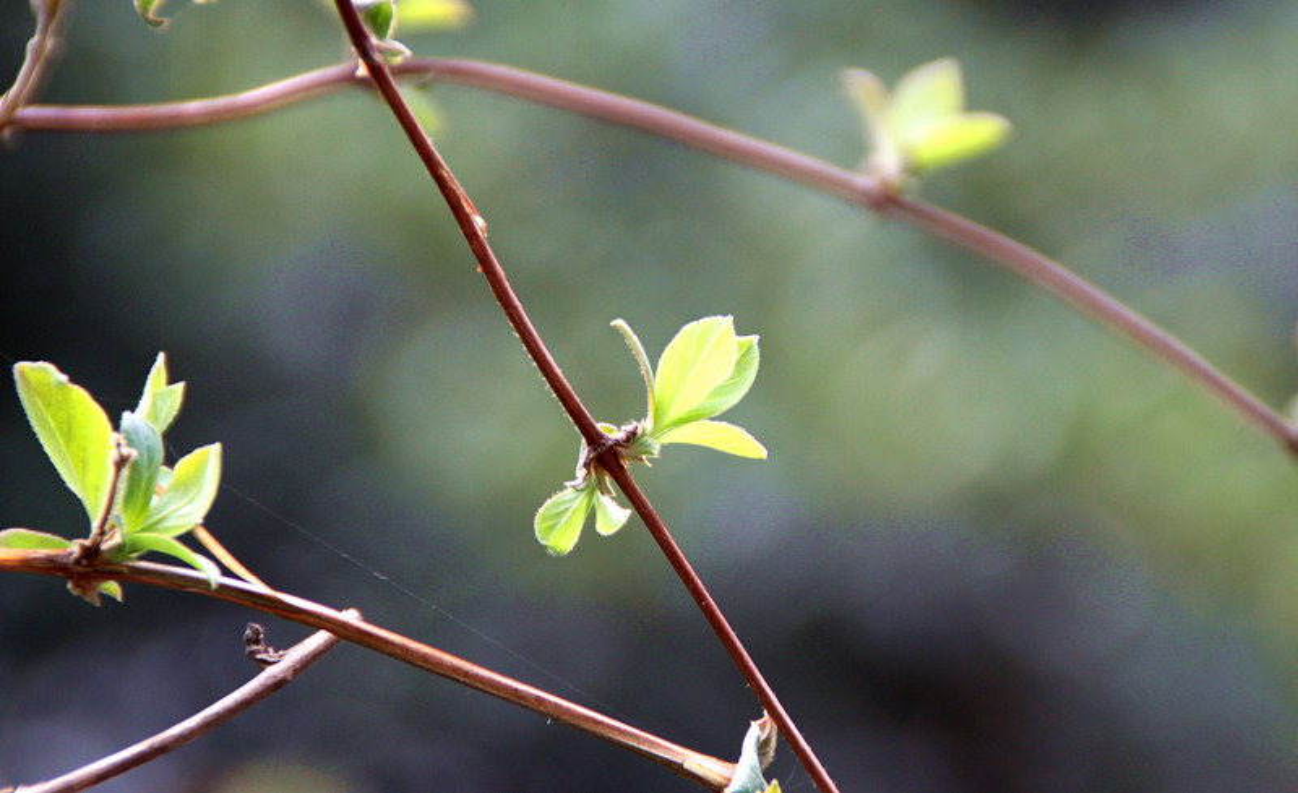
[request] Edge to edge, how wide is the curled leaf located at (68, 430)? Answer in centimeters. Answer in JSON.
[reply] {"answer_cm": 1.0}
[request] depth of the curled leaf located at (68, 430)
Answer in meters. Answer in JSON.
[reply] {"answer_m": 0.203}
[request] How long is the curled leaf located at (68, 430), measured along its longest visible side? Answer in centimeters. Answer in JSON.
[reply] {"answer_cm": 2.3}
